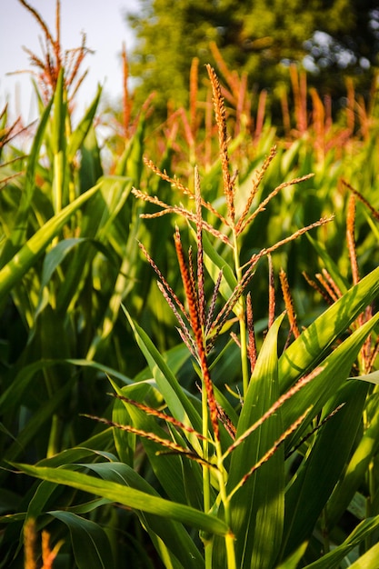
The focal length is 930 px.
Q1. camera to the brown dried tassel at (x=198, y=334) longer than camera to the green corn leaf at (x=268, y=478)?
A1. No.

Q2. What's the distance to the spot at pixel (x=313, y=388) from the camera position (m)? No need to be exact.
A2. 1.3

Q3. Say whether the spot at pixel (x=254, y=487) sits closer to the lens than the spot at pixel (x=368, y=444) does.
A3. Yes.

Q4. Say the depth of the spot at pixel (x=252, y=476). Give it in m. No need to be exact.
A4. 1.2

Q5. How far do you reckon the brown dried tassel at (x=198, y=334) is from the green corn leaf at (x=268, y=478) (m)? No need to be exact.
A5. 0.3

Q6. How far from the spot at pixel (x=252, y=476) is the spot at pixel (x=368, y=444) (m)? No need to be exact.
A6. 0.3

